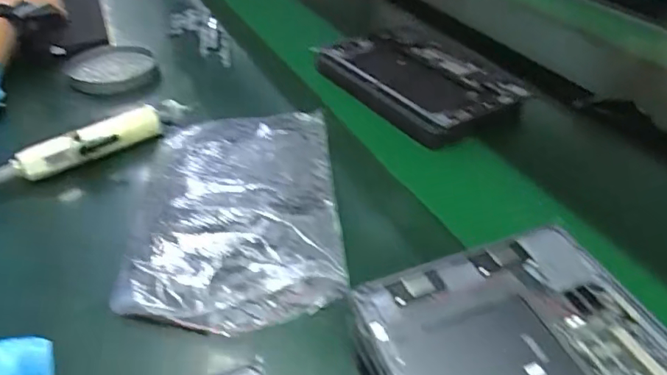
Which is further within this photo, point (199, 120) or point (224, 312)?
point (199, 120)

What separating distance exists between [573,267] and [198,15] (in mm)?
726

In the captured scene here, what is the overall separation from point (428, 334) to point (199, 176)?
0.274 metres

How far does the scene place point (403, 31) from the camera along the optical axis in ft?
2.570

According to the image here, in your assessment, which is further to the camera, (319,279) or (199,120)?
(199,120)

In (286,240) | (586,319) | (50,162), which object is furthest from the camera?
(50,162)

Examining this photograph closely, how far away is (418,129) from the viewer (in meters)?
0.598

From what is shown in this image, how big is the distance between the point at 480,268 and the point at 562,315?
58 millimetres

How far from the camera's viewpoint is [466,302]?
33.8 centimetres

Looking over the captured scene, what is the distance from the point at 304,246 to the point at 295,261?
0.049 ft

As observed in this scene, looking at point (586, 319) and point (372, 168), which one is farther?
point (372, 168)

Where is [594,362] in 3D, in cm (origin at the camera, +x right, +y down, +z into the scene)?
(15.1, 10.1, 29.9)

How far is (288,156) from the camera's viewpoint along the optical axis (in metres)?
0.507

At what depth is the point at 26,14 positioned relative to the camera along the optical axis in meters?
0.685

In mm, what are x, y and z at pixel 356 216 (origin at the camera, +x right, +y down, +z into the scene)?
(21, 27, 478)

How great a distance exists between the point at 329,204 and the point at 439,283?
6.31 inches

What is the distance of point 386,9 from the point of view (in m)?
0.913

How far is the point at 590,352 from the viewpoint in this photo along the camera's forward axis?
1.002 feet

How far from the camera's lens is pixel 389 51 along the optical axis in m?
0.758

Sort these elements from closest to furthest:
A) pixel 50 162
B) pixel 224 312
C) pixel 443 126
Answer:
1. pixel 224 312
2. pixel 50 162
3. pixel 443 126

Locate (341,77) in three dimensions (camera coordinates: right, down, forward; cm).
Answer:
(1.0, -14.6, 68.4)

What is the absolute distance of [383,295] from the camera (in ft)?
1.119

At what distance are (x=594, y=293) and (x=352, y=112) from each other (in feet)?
1.269
